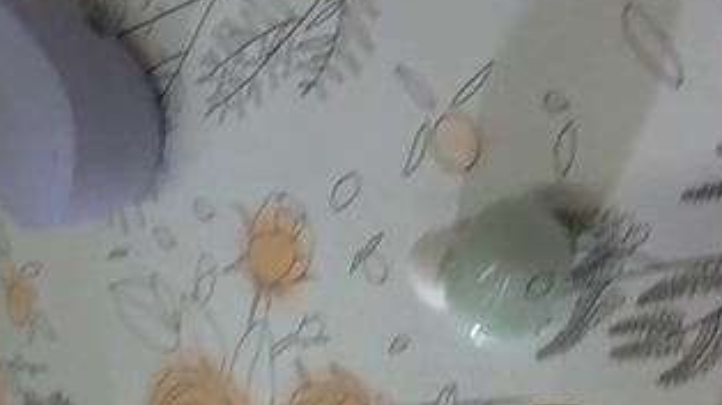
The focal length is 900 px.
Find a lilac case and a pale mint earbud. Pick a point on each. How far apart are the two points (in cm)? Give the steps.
Lilac case: pixel (47, 107), depth ~ 17.3 cm
Pale mint earbud: pixel (502, 265), depth ~ 12.4 cm
Difference in the image plane ~ 8.2 cm
Depth difference = 17.3 - 12.4 = 4.9 cm
Total distance = sqrt(difference in the image plane**2 + depth difference**2) = sqrt(8.2**2 + 4.9**2) = 9.6 cm
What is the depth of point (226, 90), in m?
0.176
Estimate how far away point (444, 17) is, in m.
0.140
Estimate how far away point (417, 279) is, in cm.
14.8
